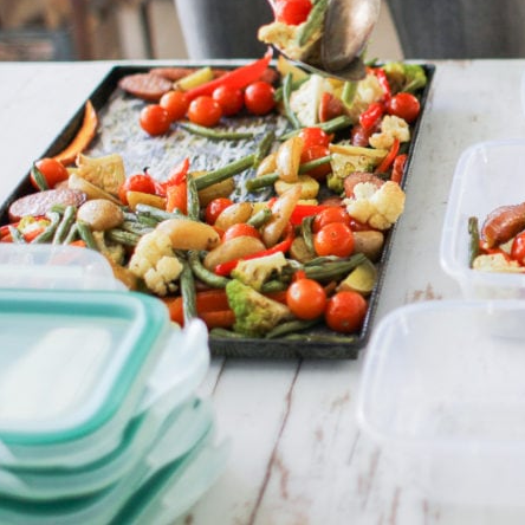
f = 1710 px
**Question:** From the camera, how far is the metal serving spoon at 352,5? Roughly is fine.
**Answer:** About 45 inches.

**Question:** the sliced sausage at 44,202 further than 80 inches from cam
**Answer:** No.

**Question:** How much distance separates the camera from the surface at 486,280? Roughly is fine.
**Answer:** About 36 inches.

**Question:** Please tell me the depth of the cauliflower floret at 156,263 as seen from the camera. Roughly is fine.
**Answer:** About 38 inches.

